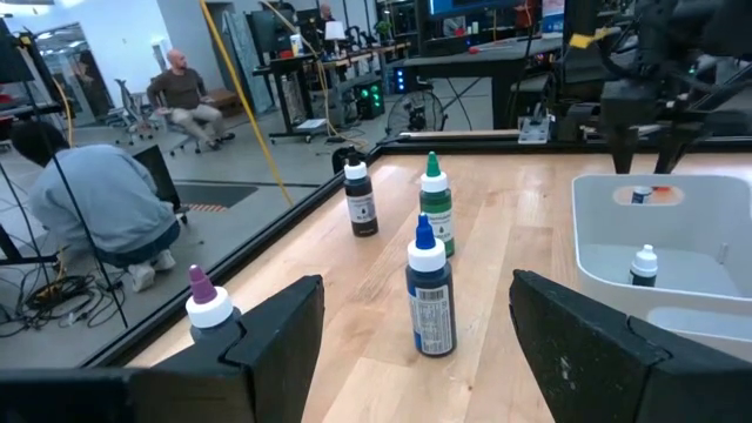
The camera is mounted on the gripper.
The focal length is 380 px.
Where is the purple-tipped bottle at pixel [213, 311] relative to my fingertips, in my own frame? -> Move the gripper 4.7 inches left, 3.5 inches down and 4.6 inches forward.
What about the blue bottle at pixel [429, 269], within 4 inches of the jaw tips? -> no
